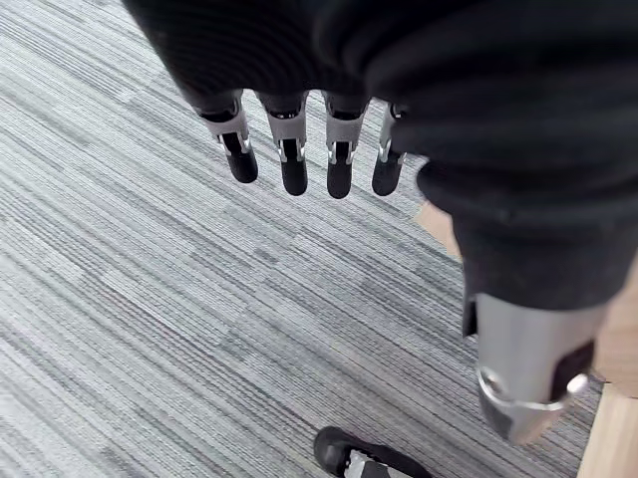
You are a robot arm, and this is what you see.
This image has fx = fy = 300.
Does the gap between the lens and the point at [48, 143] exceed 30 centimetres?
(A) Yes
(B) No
A
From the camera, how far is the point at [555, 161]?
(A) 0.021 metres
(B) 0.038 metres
B
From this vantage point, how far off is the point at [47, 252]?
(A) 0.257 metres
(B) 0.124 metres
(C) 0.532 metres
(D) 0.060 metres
C
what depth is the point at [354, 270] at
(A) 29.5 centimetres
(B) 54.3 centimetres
B
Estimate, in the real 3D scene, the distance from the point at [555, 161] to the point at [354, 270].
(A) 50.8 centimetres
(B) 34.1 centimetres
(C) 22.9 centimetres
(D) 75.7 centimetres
A
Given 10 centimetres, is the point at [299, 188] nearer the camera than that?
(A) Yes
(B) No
B
